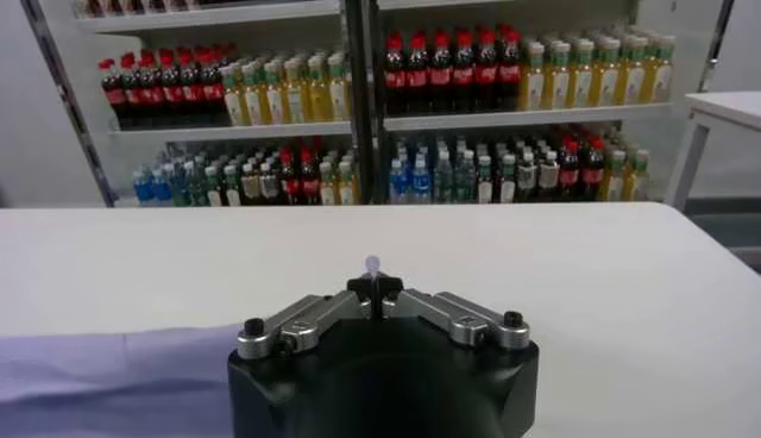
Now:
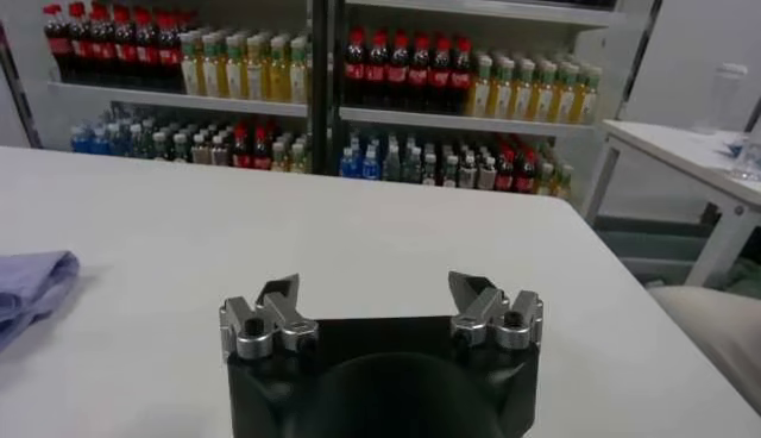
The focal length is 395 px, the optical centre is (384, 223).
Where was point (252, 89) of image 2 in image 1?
[294, 113]
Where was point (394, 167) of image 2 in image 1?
[445, 174]
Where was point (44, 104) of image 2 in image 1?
[108, 153]
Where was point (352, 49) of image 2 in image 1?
[391, 57]
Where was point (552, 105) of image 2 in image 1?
[618, 85]
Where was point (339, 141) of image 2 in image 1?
[386, 153]
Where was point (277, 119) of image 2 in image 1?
[322, 139]
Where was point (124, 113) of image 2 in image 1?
[178, 151]
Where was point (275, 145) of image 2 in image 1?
[322, 166]
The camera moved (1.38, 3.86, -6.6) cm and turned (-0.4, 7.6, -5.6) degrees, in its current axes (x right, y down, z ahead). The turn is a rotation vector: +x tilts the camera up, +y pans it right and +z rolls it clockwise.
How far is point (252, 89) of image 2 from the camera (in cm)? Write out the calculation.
In image 1: (294, 113)
Lens distortion: small
With the camera's turn undone = (294, 113) rotated by (0.4, -7.6, 5.6) degrees = (249, 94)
Disparity in y = 94 - 89 = 5 px, too small to triangulate
Estimated depth ~ 132.6 cm
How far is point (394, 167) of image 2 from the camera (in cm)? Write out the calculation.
In image 1: (445, 174)
Lens distortion: small
With the camera's turn undone = (445, 174) rotated by (0.4, -7.6, 5.6) degrees = (397, 175)
Disparity in y = 175 - 167 = 8 px, too small to triangulate
Estimated depth ~ 141.9 cm
